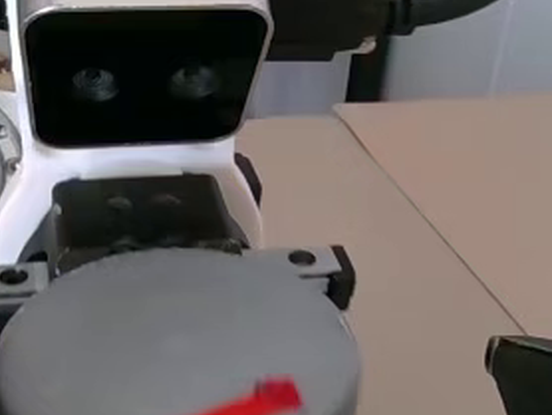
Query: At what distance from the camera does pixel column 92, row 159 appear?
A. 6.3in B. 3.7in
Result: A.
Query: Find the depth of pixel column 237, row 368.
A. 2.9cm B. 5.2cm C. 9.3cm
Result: C.
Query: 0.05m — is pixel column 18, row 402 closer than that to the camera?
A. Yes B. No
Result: B.
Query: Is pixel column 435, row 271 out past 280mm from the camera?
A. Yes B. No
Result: A.
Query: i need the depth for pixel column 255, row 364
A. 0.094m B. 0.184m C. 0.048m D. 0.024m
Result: A.
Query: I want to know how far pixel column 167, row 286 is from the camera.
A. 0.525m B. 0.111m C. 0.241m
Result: B.
